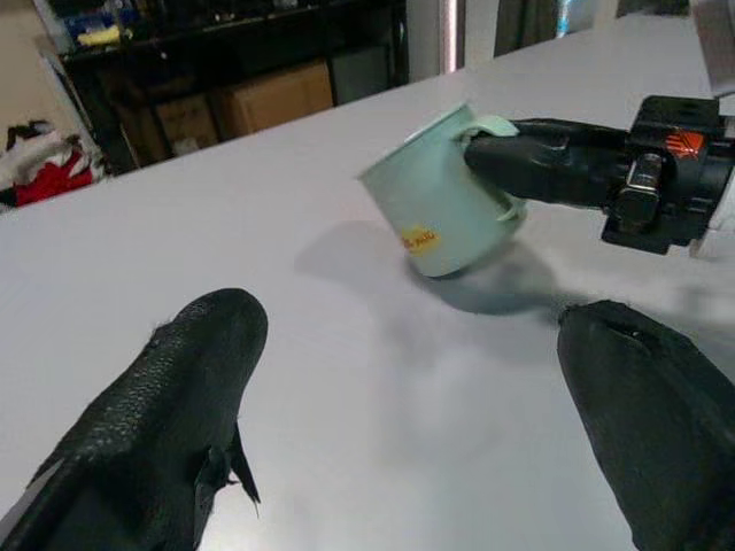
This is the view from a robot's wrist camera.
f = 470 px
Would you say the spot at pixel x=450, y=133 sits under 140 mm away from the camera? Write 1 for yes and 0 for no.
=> 0
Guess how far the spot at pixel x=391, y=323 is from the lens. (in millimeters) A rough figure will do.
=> 286
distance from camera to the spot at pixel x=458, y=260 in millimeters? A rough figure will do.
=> 283
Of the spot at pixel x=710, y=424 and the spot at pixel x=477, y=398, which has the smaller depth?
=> spot at pixel x=710, y=424
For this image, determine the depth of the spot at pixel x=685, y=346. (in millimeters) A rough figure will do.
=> 74
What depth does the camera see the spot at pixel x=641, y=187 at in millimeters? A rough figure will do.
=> 189
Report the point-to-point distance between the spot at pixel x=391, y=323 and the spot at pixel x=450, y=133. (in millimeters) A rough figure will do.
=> 114
